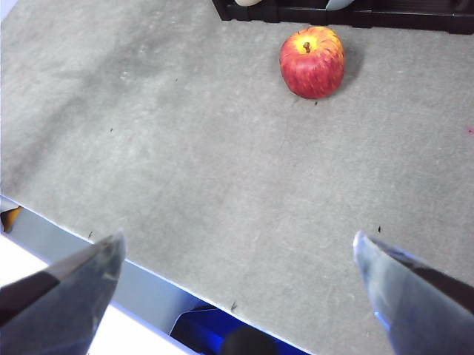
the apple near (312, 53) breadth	6.8 centimeters.
